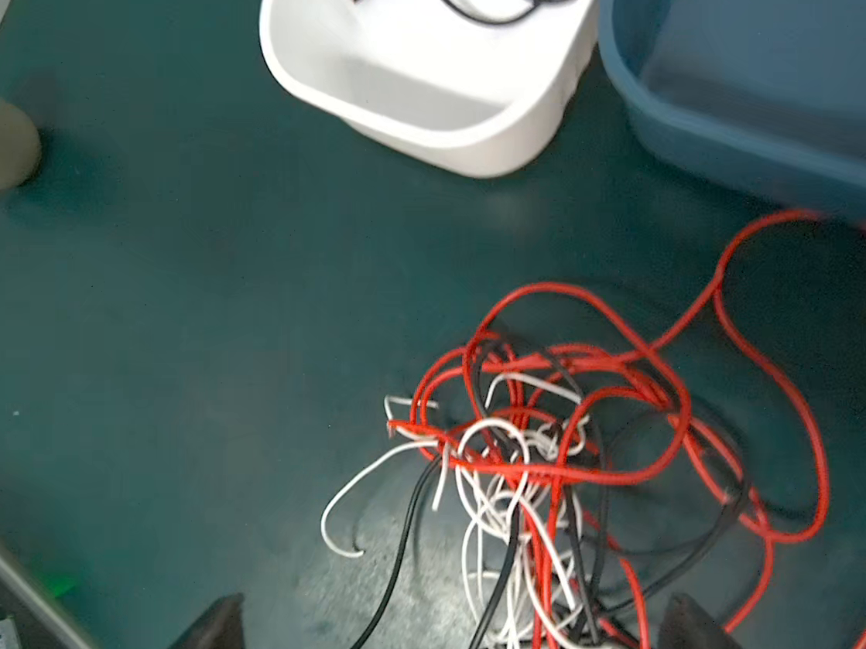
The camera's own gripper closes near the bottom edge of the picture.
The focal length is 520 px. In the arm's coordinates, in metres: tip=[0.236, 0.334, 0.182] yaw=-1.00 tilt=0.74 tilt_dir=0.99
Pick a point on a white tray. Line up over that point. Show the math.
White tray: at (454, 90)
Where the gripper would land: (544, 530)
Error right in the image: about -0.051 m
Error up in the image: about 0.215 m
Image right, in the arm's axes = (cos(yaw), sin(yaw)) = (cos(-1.00), sin(-1.00)) = (0.540, -0.841)
Image up, in the arm's axes = (-sin(yaw), cos(yaw)) = (0.841, 0.540)
Move = error right * image right + error up * image up = -0.051 * (0.540, -0.841) + 0.215 * (0.841, 0.540) = (0.153, 0.159) m
Goal = tip + move = (0.236, 0.334) + (0.153, 0.159) = (0.389, 0.493) m
Distance to move = sqrt(0.153^2 + 0.159^2) = 0.221 m
Lined up already (within 0.02 m)? 0.221 >= 0.02, so no
